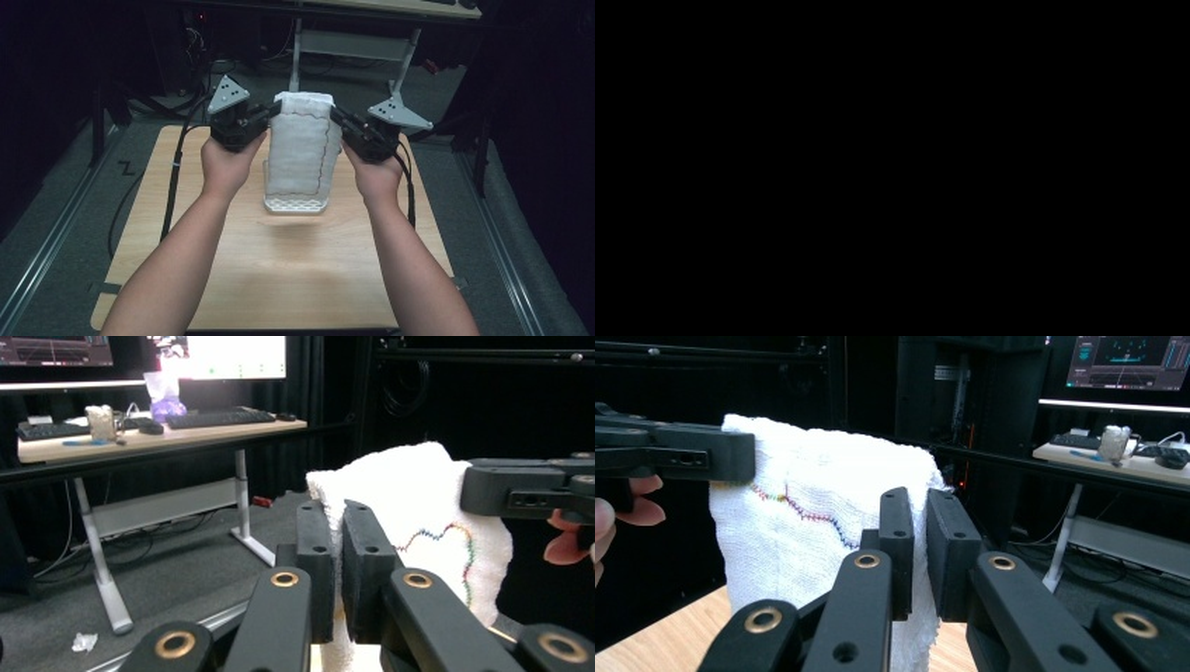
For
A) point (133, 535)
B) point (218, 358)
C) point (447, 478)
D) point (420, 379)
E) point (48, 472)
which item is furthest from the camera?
point (133, 535)

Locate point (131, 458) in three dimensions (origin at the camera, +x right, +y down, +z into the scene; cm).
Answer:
(-46.7, -12.7, 93.4)

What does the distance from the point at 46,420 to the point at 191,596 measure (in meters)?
0.92

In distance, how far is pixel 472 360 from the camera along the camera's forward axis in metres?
1.04

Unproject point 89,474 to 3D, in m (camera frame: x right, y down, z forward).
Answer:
(-0.548, -0.078, 0.868)

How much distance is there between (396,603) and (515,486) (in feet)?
0.40

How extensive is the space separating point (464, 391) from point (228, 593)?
4.206 ft

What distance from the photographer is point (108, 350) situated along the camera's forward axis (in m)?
1.31

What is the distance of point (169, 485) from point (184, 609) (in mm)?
876

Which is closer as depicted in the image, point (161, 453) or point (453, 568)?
point (453, 568)

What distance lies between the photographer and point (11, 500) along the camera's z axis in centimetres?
156.7

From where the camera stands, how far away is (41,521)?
1.63 m

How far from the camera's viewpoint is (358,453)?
1478 mm

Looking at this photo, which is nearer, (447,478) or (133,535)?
(447,478)

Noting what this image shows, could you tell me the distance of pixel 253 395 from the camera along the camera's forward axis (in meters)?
2.16

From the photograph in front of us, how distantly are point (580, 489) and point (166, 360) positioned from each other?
1.51 metres

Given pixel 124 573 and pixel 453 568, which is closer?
pixel 453 568

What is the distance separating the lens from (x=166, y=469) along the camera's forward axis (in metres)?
1.97

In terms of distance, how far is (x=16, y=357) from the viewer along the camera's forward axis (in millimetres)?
1139

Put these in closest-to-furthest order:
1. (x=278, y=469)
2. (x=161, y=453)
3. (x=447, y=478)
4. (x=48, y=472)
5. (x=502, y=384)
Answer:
(x=447, y=478) → (x=48, y=472) → (x=161, y=453) → (x=502, y=384) → (x=278, y=469)

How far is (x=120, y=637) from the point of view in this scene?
1.28 metres

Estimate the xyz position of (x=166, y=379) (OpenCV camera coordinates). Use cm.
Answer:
(-53.6, -50.8, 135.1)

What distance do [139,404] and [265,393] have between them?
2.910 feet
